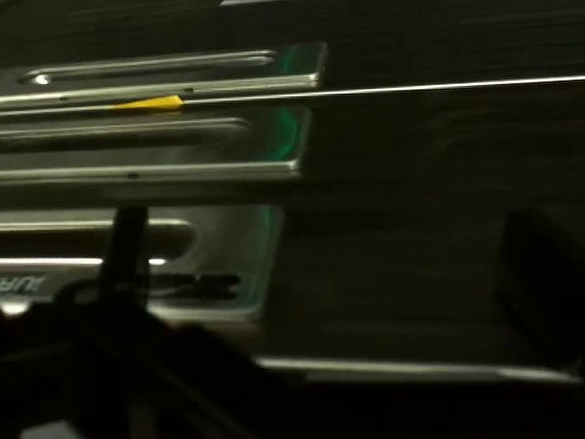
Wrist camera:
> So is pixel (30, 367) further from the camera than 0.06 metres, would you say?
Yep
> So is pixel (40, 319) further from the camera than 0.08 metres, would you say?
Yep
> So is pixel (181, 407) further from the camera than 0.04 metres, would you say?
Yep
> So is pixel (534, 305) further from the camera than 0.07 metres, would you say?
Yep
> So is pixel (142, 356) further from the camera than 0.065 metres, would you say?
Yep
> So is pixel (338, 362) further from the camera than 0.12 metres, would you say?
Yep
